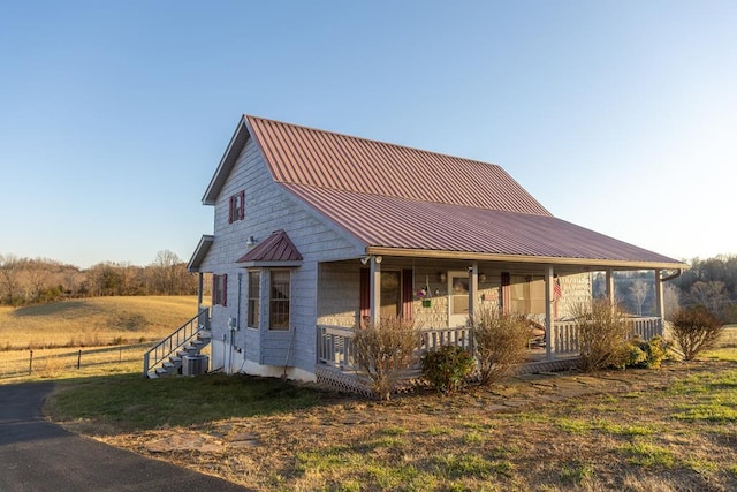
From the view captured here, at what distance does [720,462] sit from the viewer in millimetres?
5094

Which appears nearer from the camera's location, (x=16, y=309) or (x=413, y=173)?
(x=413, y=173)

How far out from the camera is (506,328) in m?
9.93

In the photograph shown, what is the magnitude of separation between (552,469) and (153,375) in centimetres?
1408

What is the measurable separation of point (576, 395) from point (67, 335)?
3843cm

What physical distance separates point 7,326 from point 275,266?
42520 millimetres

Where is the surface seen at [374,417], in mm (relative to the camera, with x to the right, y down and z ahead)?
(102, 2754, 7840)

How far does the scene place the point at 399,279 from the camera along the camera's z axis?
12898mm

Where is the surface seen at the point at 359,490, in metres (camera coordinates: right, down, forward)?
(-0.08, 2.40, 4.79)

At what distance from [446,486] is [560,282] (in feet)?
42.3

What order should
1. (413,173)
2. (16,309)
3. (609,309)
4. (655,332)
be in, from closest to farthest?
(609,309)
(655,332)
(413,173)
(16,309)

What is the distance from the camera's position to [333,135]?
16.9 meters

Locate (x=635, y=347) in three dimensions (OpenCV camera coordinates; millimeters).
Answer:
(6835, 2598, 12523)

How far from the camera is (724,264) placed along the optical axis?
248ft

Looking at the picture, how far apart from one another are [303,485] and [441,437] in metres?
2.20

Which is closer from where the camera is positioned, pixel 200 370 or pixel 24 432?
pixel 24 432

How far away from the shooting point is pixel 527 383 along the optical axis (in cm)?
1069

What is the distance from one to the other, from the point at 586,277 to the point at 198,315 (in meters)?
14.2

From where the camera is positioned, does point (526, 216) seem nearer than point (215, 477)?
No

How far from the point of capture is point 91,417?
9.14 m

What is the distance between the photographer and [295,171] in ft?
46.5

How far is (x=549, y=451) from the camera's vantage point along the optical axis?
565 cm

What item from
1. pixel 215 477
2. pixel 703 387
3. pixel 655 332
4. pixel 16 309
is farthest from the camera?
pixel 16 309
